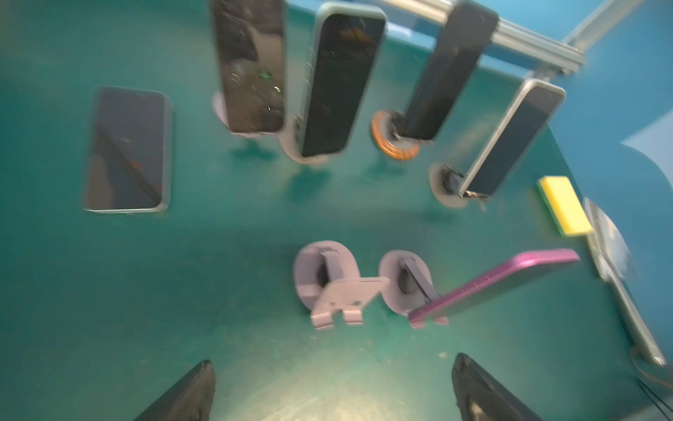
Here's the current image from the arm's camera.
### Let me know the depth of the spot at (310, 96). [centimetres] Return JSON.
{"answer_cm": 23.5}

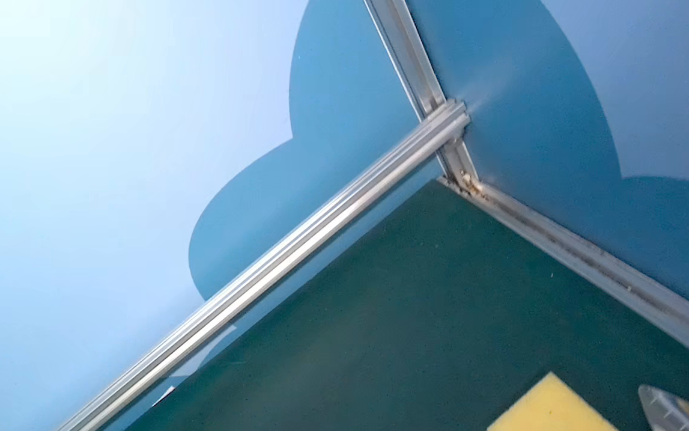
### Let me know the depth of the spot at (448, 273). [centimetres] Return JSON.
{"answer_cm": 50.0}

